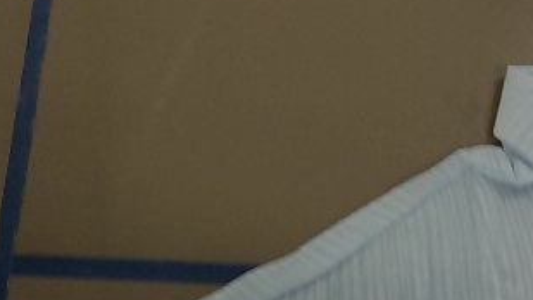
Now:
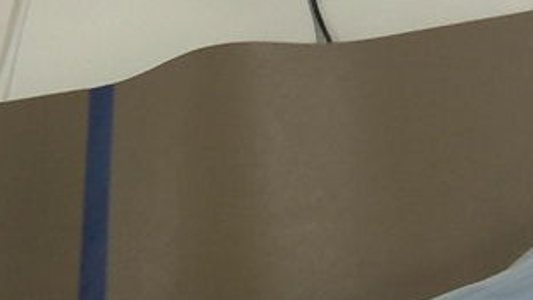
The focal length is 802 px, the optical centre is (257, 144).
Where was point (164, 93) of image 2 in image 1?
out of view
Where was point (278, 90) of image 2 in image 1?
out of view
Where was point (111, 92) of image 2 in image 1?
out of view
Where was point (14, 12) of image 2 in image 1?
out of view
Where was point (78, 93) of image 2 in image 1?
out of view
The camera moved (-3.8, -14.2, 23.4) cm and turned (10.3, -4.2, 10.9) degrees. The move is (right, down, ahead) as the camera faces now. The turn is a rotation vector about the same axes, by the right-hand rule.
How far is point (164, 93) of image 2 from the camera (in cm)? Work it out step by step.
Match in image 1: out of view, so can't triangulate
Depth: about 30.1 cm
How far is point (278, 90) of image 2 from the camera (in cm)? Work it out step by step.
Match in image 1: out of view, so can't triangulate
Depth: about 29.4 cm
